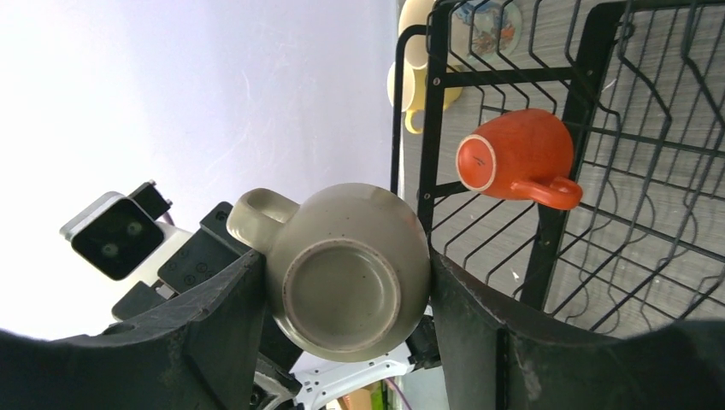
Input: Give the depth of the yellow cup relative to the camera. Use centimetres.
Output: Close to 55.4 cm.
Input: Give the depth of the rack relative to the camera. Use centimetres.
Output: Close to 40.6 cm.
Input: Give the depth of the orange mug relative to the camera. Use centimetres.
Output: Close to 22.9 cm.
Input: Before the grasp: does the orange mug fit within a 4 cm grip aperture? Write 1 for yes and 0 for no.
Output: 0
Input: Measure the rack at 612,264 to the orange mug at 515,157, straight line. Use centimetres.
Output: My estimate is 27.2 cm.
